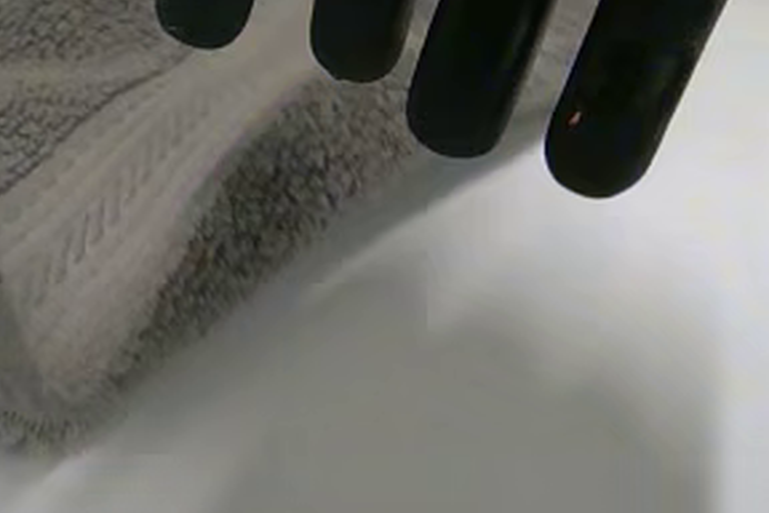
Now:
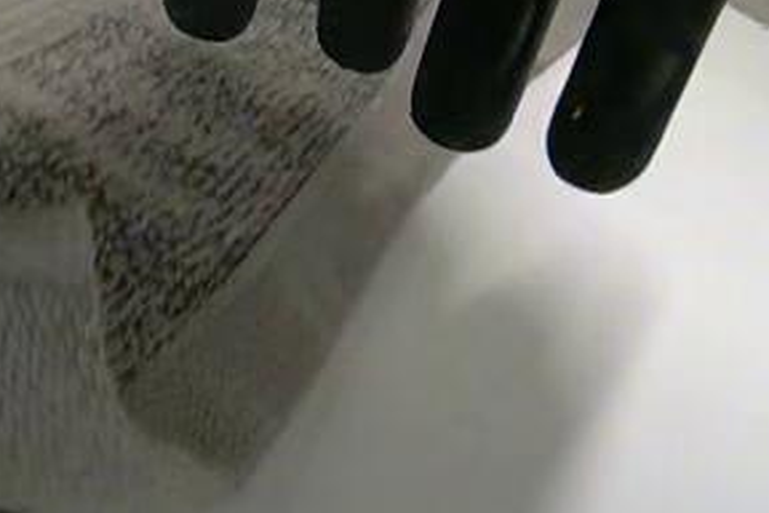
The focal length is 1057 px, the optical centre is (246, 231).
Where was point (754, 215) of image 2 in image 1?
[744, 102]
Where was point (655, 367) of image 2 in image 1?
[729, 251]
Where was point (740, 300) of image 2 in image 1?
[765, 177]
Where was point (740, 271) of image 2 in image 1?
[755, 153]
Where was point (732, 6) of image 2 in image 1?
out of view
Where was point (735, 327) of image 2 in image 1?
out of view
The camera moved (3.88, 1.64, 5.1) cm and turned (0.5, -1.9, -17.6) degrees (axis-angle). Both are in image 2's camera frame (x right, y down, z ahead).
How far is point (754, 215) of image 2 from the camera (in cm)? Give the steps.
Match in image 1: (744, 102)
Lens distortion: small
With the camera's turn undone = (744, 102) rotated by (-0.5, 1.9, 17.6) degrees = (802, 274)
Shift in y = 274 − 215 = 59 px
Pixels from centre = 274 − 231 = 43 px
Depth = (focal length × move down − pixels from centre × move ahead) ÷ shift = (1057 × 1.64 − 43 × 5.1) ÷ 59 = (1733.48 − 219.3) ÷ 59 = 1514.18 ÷ 59 = 25.7 cm
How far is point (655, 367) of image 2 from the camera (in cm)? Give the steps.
Match in image 1: (729, 251)
Lens distortion: small
With the camera's turn undone = (729, 251) rotated by (-0.5, 1.9, 17.6) degrees = (741, 413)
Shift in x = 741 − 655 = 86 px
Pixels from centre = 741 − 246 = 495 px
Depth = (focal length × move right − pixels from centre × move ahead) ÷ shift = (1057 × 3.88 − 495 × 5.1) ÷ 86 = (4101.16 − 2524.5) ÷ 86 = 1576.66 ÷ 86 = 18.3 cm
